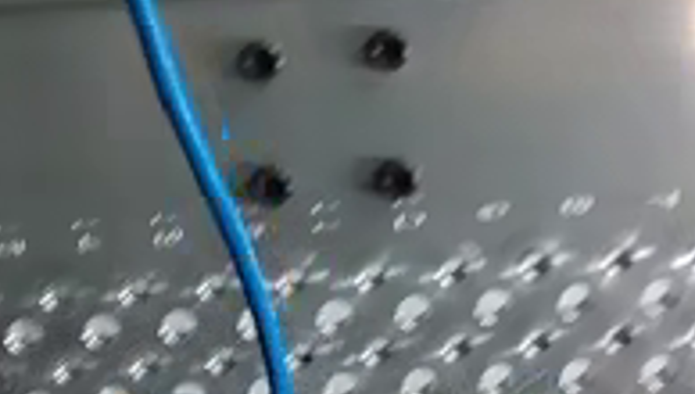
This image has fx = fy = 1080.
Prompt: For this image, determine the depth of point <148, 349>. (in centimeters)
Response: approx. 27.0 cm

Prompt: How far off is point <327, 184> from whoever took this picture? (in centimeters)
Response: approx. 26.2 cm

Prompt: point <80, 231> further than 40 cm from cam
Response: nope

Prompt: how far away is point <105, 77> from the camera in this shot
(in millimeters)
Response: approx. 257 mm

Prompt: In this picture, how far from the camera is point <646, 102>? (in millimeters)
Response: approx. 259 mm

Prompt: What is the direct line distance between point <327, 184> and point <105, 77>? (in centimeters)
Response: approx. 5.8 cm

